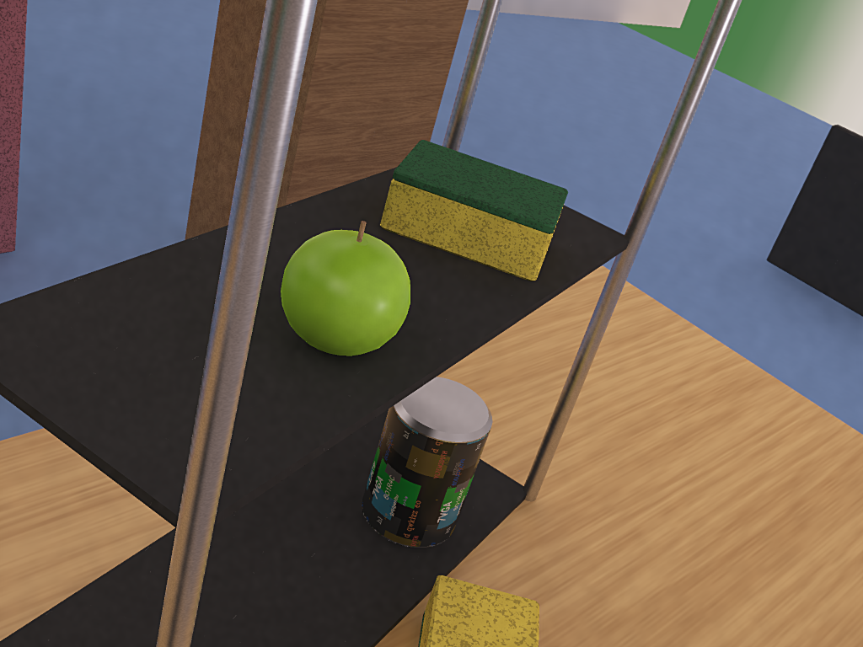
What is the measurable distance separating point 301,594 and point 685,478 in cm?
40.3

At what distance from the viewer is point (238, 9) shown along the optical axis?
175.9cm

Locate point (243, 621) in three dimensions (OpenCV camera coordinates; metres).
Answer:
(-0.121, 0.193, 0.650)

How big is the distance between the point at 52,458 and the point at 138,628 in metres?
0.173

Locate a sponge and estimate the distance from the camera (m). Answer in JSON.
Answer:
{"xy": [474, 209], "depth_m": 0.606}

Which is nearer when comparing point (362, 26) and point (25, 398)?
point (25, 398)

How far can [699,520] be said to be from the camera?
87.5 centimetres

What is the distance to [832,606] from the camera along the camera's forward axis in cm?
82.3

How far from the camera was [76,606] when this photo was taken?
627 mm

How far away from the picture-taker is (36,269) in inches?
79.39

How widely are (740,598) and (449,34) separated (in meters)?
1.295

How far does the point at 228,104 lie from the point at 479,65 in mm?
1194

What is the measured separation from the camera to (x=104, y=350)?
45.4 cm

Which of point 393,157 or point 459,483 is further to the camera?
point 393,157

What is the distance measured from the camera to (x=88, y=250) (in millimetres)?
2123

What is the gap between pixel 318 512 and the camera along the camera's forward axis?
0.753m

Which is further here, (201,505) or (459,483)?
(459,483)

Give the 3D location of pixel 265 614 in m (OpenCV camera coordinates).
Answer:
(-0.109, 0.191, 0.660)
